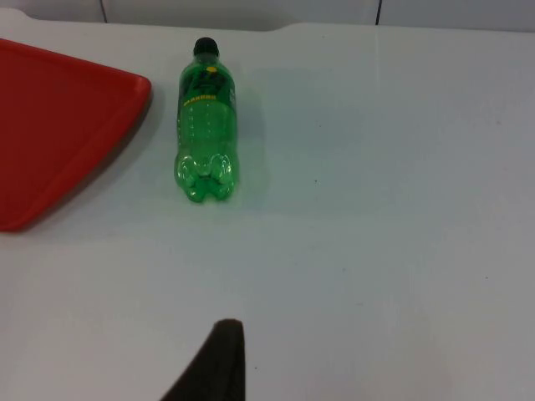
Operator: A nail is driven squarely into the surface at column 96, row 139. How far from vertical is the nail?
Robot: 21 degrees
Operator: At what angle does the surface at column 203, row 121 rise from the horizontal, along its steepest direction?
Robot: 4 degrees
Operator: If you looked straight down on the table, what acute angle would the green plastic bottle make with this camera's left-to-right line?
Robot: 86 degrees
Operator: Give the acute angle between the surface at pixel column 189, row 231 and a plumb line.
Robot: 90 degrees
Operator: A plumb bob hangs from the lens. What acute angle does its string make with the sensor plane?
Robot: 48 degrees
